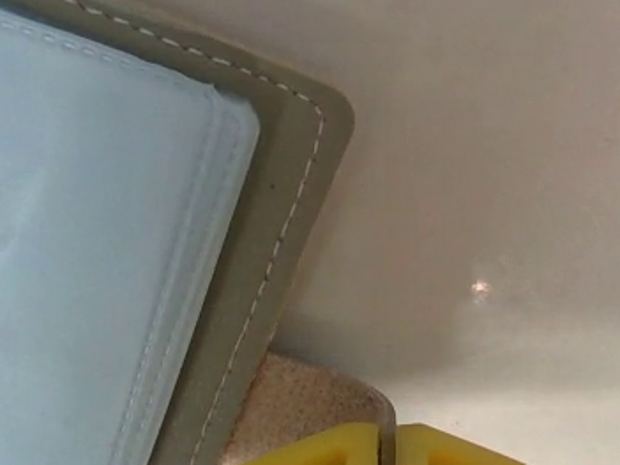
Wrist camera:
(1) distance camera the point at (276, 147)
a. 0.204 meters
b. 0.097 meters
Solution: b. 0.097 meters
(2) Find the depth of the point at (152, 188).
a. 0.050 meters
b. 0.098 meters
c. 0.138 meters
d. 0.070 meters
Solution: b. 0.098 meters
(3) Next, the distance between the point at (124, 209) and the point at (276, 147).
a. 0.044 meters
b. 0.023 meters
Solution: b. 0.023 meters
